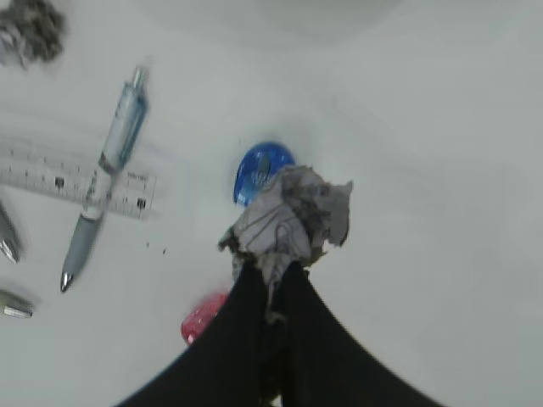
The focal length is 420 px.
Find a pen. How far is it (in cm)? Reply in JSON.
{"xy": [131, 109], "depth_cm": 24.5}
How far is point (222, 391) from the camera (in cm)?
6.3
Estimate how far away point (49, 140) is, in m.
0.259
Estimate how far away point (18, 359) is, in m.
0.297
